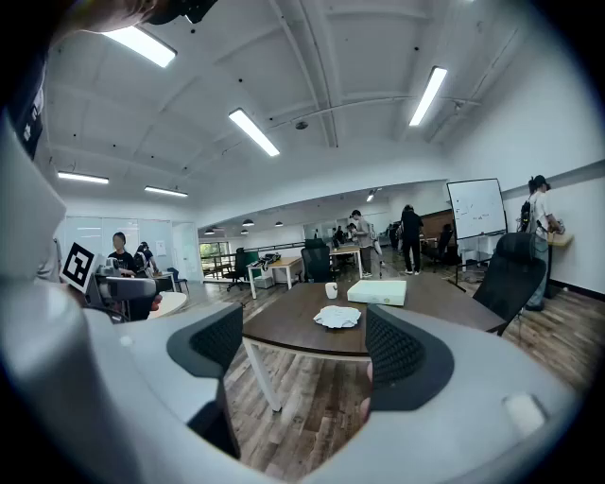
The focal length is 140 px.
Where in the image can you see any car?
car not found
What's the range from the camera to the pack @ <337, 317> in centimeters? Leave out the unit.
61
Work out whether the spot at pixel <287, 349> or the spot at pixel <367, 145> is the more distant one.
spot at pixel <367, 145>
